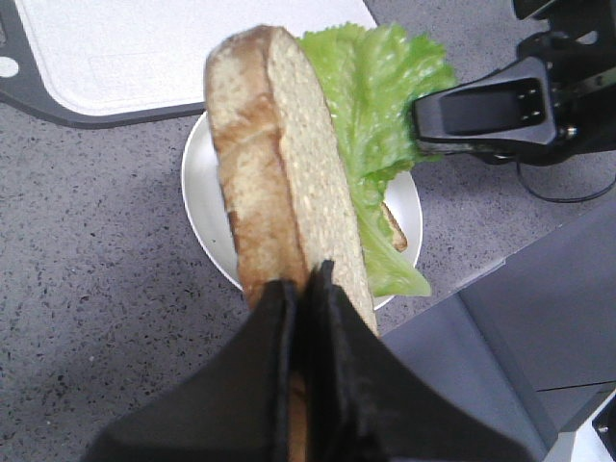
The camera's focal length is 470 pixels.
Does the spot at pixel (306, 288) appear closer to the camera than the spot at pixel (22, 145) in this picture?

yes

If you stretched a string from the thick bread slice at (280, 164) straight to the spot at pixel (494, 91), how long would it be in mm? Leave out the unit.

181

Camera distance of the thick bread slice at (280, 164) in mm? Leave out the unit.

117

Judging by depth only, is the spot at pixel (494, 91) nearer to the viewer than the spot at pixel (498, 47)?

yes

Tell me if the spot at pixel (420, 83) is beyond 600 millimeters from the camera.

no

